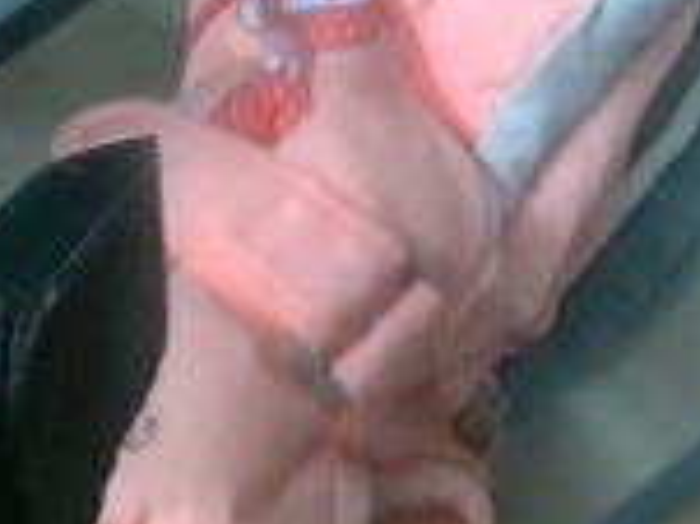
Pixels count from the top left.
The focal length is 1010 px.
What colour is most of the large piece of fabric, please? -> Most of the fabric is a peachy pink.
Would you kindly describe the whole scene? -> A crumpled pink cloth item, possibly a garment or bag, fills the middle of the view, with grey trim and a red patterned design near the top. A dark, blocky object is at the left edge. The background is a dull greyish surface with darker bands, and the picture is rather blurry.
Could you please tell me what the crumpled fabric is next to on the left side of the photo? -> A dark, blocky object.
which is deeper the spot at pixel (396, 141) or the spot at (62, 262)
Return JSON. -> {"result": "spot at pixel (396, 141)"}
